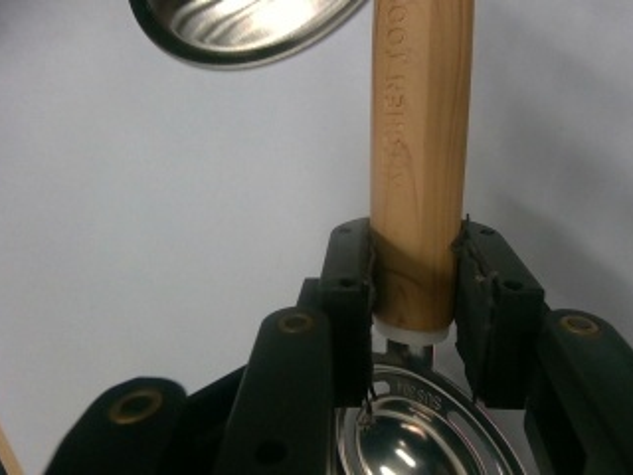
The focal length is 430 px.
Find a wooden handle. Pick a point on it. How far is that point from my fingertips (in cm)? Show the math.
Where the fingertips would meet: at (403, 262), depth ≈ 11.2 cm
Wooden handle: at (424, 26), depth ≈ 8.4 cm
Ahead = object depth - fingertip depth = 8.4 - 11.2 = -2.8 cm
Right of the fingertips ≈ 0.2 cm
Down from the fingertips ≈ -4.8 cm
Straight-line distance = sqrt(ahead^2 + right^2 + down^2) = sqrt((-2.8)^2 + 0.2^2 + (-4.8)^2) = 5.6 cm
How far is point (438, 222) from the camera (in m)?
0.09
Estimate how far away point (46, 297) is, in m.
0.20
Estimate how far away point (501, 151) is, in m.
0.15
